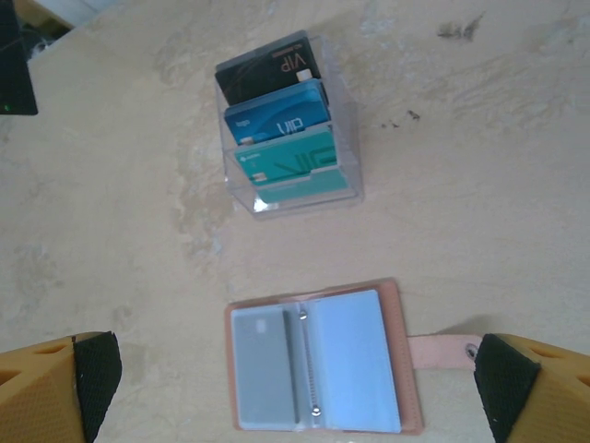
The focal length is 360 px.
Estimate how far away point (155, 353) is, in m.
0.375
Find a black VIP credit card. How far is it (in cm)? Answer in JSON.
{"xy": [265, 69], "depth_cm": 28.8}
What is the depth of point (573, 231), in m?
0.229
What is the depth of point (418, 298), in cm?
26.5
